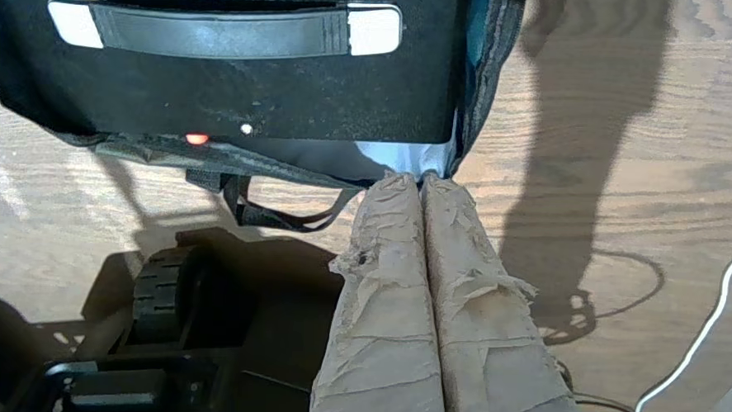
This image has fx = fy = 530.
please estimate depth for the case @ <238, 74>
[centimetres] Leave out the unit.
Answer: 32.4
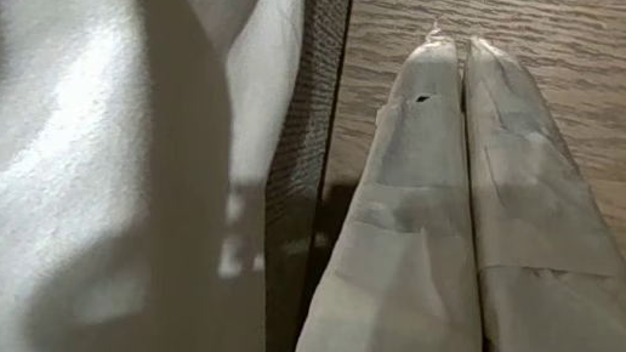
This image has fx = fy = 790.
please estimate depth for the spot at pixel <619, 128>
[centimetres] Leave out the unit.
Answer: 58.6
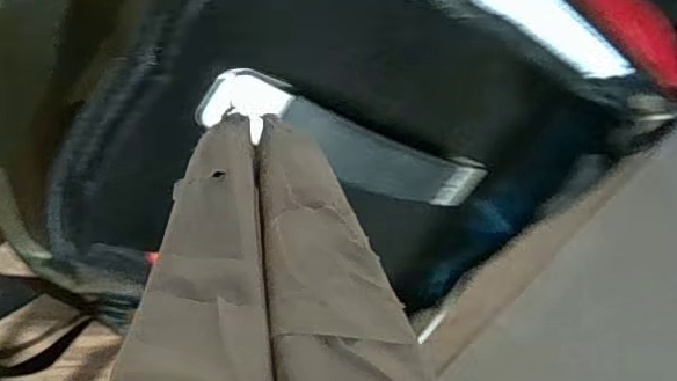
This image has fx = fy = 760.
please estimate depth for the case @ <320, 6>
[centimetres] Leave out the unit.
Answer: 28.5
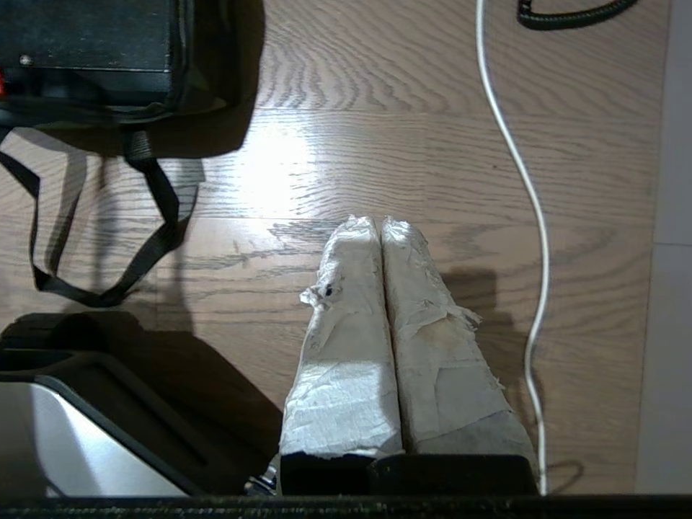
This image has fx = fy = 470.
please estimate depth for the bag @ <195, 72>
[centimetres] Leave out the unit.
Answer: 40.9
